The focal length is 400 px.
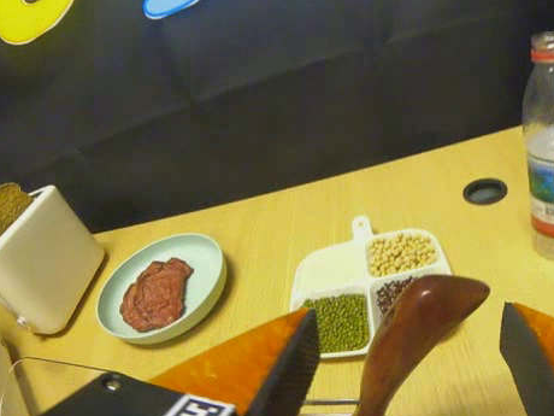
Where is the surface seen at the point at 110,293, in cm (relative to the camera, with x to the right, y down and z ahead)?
(-25.8, 14.8, 52.9)

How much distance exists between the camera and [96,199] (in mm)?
833

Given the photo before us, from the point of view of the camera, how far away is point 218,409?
0.290 feet

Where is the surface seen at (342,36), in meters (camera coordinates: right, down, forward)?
(0.086, -0.289, 0.523)

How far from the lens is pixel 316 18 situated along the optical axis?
1.697ft

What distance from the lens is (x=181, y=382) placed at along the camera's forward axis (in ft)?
0.353

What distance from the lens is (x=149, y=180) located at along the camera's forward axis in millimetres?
761

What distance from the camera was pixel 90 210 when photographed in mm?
859

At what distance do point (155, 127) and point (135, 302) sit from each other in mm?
366

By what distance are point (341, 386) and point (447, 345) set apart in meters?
0.097

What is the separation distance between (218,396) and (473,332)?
0.255 metres

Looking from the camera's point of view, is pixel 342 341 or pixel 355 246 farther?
pixel 355 246

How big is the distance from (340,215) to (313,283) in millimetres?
138

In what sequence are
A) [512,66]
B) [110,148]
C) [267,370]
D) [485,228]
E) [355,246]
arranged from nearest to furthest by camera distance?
[267,370] < [485,228] < [355,246] < [512,66] < [110,148]

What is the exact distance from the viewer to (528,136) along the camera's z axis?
0.802 feet

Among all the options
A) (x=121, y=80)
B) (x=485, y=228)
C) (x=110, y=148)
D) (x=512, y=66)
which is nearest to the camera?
(x=485, y=228)

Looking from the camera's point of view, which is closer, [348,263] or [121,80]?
[348,263]

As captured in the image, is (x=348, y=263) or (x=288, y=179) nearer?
(x=348, y=263)

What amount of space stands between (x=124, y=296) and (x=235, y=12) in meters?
0.499

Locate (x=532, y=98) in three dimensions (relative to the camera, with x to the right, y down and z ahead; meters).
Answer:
(0.183, -0.089, 0.225)

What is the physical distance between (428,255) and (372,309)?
3.44 inches

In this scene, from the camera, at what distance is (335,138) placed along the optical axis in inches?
24.47

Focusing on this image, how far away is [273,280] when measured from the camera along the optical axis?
448mm
